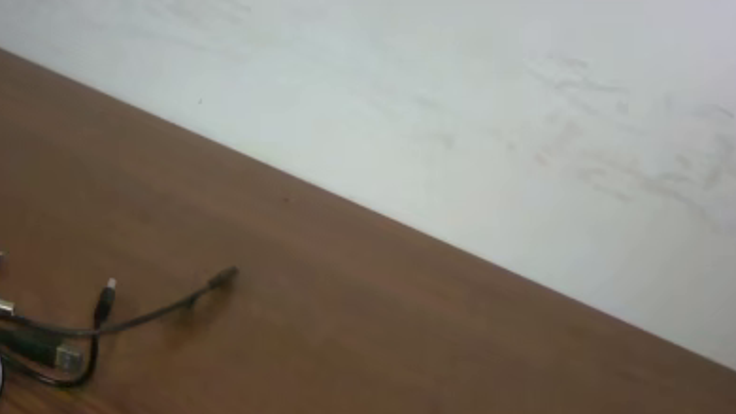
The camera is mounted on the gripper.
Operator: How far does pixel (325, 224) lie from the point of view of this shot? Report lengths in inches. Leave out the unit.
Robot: 23.1
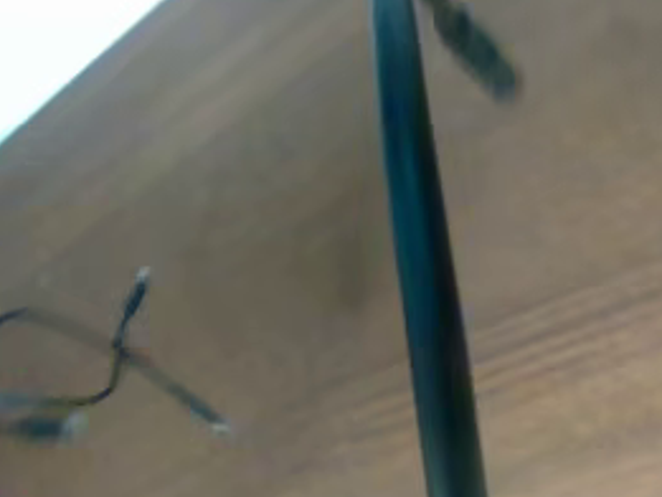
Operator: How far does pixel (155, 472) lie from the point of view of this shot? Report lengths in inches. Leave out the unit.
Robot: 26.6
